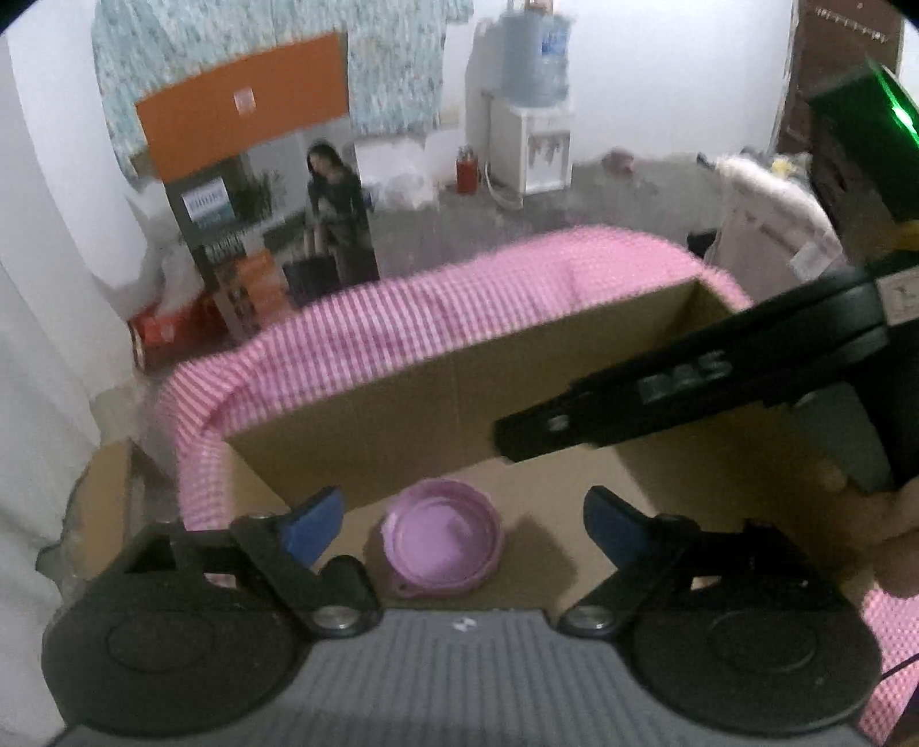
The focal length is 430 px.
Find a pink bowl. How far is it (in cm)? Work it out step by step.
Location: (443, 535)
Edge pixels: (382, 546), (503, 530)
Apparent size = √((503 − 382)² + (546 − 530)²) = 122 px
True size ≈ 7.2 cm
Depth = focal length × true size ÷ apparent size = 430 × 7.2 ÷ 122 = 25.4 cm
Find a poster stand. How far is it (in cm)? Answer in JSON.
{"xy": [259, 201], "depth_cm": 80.5}
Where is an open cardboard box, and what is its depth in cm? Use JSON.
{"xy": [460, 403], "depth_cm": 24.4}
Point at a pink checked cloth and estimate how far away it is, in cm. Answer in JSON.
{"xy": [431, 311], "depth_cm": 36.1}
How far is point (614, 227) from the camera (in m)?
1.394
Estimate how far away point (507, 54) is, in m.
1.195
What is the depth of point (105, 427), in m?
0.908
